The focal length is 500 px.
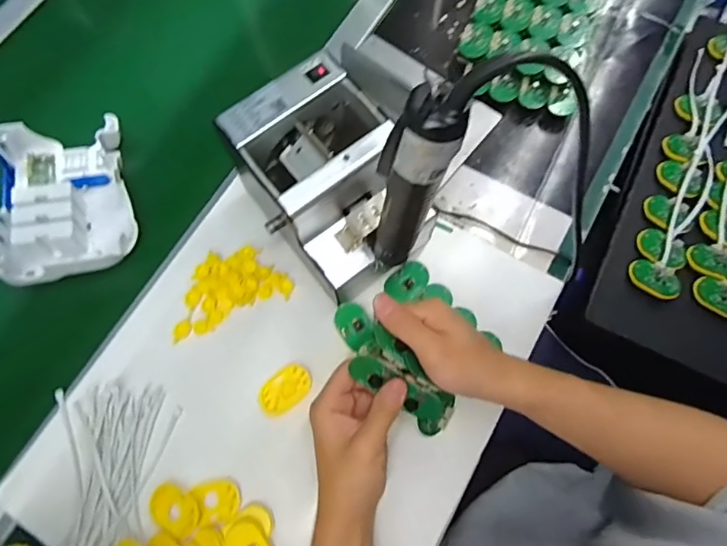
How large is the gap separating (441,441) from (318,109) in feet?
1.108

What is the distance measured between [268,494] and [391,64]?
51.3 cm

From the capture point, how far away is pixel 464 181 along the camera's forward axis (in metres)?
0.576

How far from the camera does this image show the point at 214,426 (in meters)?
0.496

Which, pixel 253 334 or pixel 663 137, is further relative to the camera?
pixel 663 137

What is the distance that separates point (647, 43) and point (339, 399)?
57.6 centimetres

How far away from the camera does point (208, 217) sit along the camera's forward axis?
0.554 meters

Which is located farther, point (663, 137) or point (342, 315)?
point (663, 137)

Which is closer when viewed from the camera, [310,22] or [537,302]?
[537,302]

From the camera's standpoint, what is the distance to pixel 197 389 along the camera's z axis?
50.8cm

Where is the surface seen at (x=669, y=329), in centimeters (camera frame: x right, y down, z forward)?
(34.1, 6.2, 57.7)

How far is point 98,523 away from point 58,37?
74.4 cm

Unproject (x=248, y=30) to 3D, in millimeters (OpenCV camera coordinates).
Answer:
(-258, -544, 1085)

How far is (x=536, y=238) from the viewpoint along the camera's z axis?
55.3cm

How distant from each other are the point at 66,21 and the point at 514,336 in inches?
33.22

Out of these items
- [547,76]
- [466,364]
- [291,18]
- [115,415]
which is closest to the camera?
[466,364]

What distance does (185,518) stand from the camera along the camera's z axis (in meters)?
0.460

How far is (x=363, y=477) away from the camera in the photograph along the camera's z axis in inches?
16.00

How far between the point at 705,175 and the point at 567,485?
15.49 inches

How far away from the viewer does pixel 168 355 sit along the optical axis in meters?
0.513

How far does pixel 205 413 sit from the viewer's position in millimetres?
500

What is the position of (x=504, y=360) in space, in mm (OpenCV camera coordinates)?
(114, 70, 415)

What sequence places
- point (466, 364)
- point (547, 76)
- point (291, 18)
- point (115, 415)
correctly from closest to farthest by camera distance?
1. point (466, 364)
2. point (115, 415)
3. point (547, 76)
4. point (291, 18)
